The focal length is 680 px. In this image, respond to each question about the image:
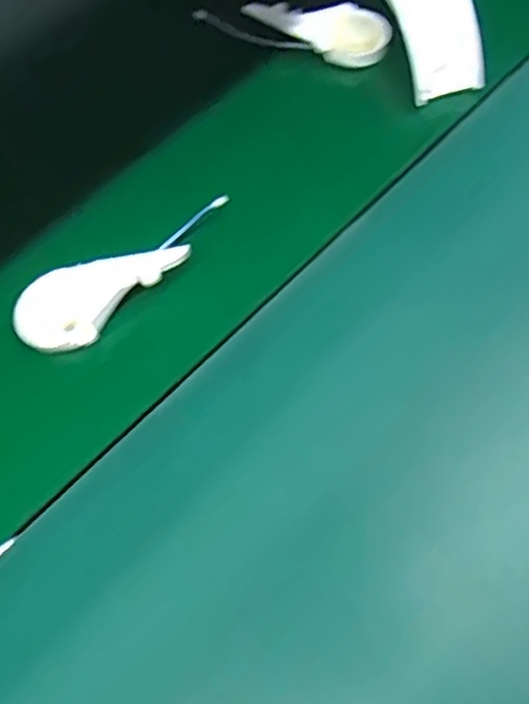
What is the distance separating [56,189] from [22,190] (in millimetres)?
37

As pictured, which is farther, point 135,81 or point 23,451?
point 135,81

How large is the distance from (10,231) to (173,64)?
0.275 meters

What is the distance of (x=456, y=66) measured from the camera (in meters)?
0.418

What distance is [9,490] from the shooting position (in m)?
0.451

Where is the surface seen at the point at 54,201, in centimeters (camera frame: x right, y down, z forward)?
(-24.4, -17.6, 79.8)

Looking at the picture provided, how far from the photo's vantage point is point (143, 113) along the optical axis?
735mm

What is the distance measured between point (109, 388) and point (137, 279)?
0.132 m

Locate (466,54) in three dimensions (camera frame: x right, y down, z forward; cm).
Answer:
(12.7, -18.7, 41.3)

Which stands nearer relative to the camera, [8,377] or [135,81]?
[8,377]

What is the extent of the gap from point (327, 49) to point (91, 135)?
38.9 centimetres

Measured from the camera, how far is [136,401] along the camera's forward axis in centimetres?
48.2

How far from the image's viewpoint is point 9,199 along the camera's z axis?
0.783 metres

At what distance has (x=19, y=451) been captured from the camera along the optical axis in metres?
0.455

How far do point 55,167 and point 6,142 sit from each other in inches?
2.19

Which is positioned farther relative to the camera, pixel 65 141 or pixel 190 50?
pixel 65 141

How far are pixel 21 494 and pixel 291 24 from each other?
1.184ft

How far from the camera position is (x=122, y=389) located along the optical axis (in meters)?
0.478

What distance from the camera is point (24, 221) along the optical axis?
2.616ft

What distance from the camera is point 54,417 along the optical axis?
0.461m

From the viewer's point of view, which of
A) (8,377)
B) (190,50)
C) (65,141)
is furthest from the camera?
(65,141)

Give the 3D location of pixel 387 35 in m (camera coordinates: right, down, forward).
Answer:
(0.083, -0.213, 0.444)

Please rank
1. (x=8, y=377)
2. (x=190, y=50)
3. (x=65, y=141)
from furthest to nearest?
(x=65, y=141), (x=190, y=50), (x=8, y=377)
